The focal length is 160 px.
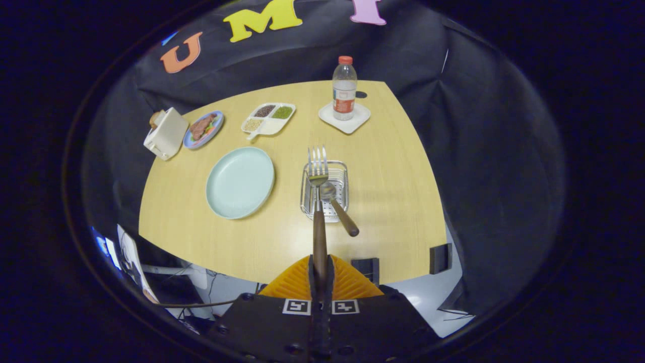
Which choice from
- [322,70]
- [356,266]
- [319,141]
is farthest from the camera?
[322,70]

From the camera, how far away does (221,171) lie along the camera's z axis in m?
0.389

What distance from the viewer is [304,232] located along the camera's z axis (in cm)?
32.4

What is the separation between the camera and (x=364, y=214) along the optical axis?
33.2 cm

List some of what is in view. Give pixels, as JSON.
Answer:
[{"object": "wooden-handled steel fork", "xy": [318, 201]}, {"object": "wooden-handled spoon", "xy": [338, 207]}]

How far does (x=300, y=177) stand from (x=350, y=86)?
0.939 feet

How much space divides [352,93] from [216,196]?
0.466 metres

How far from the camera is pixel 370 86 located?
1.761 feet

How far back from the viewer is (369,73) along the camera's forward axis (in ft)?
1.994

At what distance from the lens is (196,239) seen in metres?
0.311

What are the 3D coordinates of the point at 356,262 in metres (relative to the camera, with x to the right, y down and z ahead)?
(0.055, 0.166, 0.267)

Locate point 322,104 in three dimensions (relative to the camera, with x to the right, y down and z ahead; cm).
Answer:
(-1.5, -31.9, 49.6)

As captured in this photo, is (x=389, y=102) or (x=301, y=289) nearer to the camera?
(x=301, y=289)

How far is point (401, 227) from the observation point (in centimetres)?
31.2

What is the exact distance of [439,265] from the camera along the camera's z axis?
245 mm

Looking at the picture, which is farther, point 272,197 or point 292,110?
point 292,110

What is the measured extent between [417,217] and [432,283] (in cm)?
90.7

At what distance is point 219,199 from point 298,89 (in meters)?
0.557
